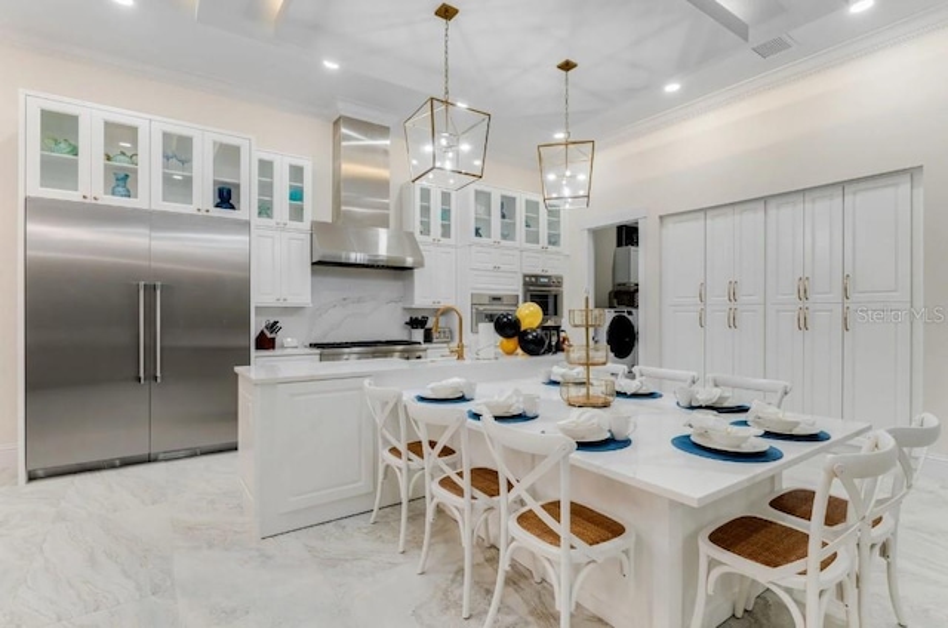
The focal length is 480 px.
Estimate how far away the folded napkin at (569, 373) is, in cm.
291.6
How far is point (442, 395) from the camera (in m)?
2.407
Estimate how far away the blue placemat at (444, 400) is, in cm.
241.4
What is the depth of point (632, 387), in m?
2.586
